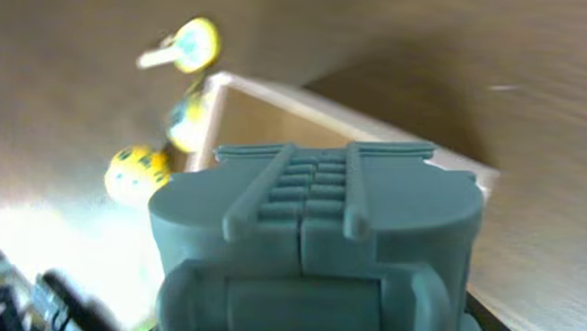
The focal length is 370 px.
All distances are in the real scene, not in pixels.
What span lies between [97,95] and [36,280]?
1.184ft

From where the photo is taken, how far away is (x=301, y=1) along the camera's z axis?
0.336 m

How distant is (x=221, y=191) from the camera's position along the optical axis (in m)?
0.071

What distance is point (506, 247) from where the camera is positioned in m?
0.256

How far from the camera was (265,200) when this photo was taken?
6.5cm

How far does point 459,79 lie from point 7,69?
2.417 ft

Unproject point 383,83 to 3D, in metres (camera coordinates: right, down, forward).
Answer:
(0.075, -0.067, 0.298)

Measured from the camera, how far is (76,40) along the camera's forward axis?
0.539 metres

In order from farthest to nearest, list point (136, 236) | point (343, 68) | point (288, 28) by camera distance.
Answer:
1. point (136, 236)
2. point (288, 28)
3. point (343, 68)

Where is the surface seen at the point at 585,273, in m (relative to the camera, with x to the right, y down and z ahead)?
(0.196, 0.073, 0.230)

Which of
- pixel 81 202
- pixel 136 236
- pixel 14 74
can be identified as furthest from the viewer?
pixel 14 74

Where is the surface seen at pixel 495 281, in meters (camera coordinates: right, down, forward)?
(0.151, 0.086, 0.261)

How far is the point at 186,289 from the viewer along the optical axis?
0.056 m

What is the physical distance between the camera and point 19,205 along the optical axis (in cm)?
68.0

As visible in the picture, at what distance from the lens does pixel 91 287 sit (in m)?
0.572

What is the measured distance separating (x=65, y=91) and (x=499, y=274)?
60.9 centimetres

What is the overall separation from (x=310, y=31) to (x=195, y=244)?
307 millimetres

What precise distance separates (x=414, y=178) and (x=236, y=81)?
202 mm

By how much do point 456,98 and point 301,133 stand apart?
124 millimetres

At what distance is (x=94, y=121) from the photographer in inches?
20.87

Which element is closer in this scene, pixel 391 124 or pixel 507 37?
pixel 507 37

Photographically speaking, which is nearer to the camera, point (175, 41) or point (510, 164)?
point (510, 164)

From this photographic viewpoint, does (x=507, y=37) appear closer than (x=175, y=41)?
Yes
